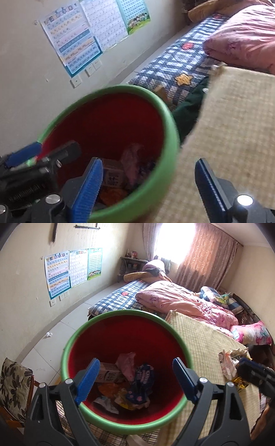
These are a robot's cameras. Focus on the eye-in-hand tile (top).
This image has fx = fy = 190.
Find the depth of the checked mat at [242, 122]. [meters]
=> Approximately 0.26 m.
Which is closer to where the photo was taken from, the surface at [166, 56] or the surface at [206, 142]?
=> The surface at [206, 142].
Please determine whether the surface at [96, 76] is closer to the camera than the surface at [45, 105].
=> No.
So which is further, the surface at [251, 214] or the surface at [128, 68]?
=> The surface at [128, 68].
